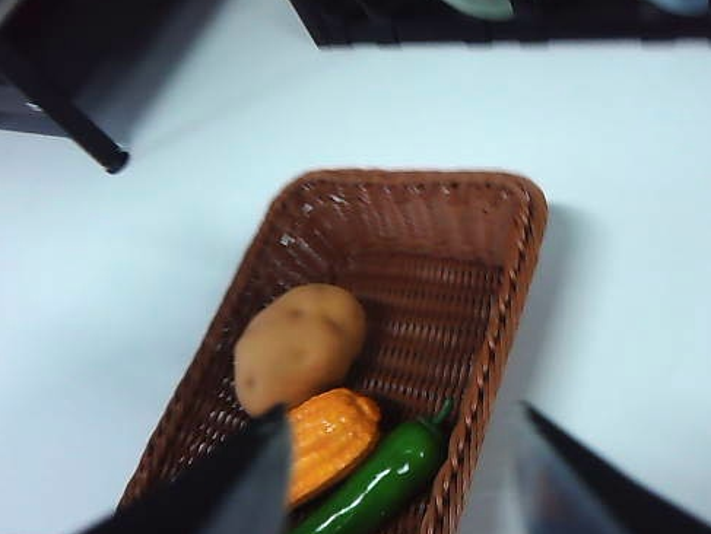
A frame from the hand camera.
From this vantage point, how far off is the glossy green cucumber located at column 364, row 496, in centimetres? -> 33.2 cm
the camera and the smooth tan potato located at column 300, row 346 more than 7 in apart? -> yep
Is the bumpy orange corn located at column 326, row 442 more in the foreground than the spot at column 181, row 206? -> yep
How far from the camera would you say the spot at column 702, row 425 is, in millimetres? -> 322 mm
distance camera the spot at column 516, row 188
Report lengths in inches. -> 14.5 in
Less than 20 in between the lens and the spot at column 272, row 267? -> yep
